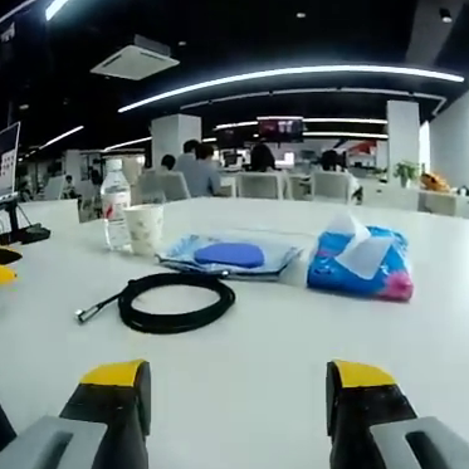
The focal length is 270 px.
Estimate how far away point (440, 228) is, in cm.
63.4
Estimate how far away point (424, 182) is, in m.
2.890
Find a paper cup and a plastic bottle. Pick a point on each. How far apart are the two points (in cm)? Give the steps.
Paper cup: pixel (146, 219), depth ≈ 43.6 cm
Plastic bottle: pixel (115, 191), depth ≈ 46.8 cm
Gap across the image ≈ 9.7 cm
Depth gap = 46.8 - 43.6 = 3.2 cm
Total distance = √(gap across the image² + depth gap²) = √(9.7² + 3.2²) = 10.2 cm
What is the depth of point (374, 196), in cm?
304.8
